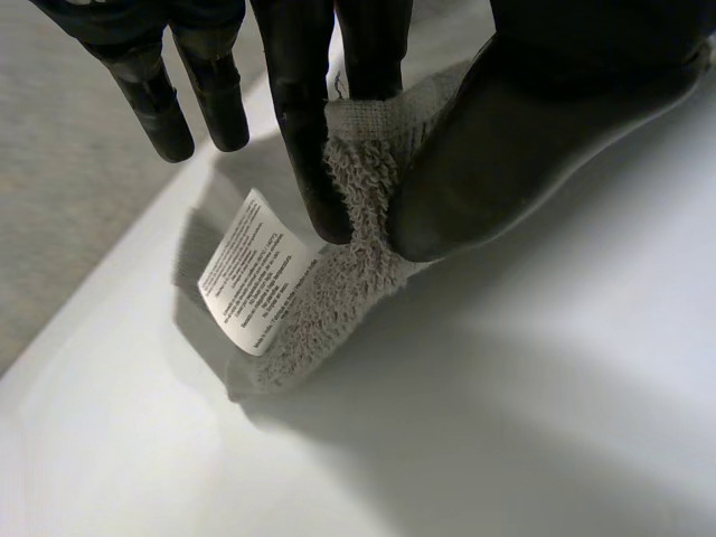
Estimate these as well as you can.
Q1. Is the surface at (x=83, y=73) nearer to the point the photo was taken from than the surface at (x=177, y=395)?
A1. Nope.

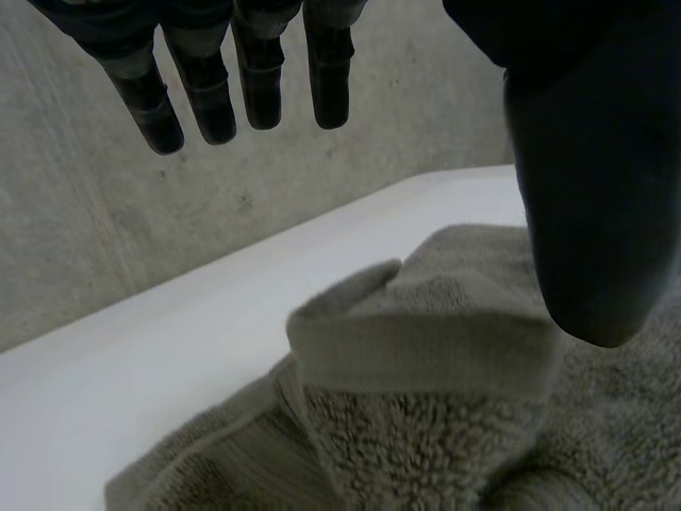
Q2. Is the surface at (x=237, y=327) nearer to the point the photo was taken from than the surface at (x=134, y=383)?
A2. Nope.

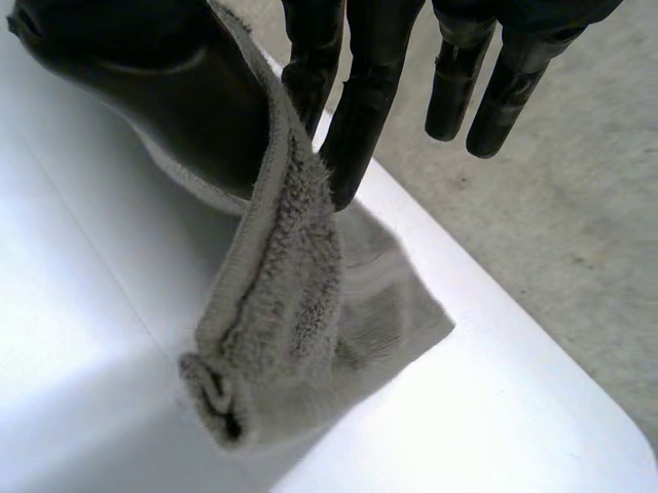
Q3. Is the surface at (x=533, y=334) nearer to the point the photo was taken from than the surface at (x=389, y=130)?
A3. Yep.

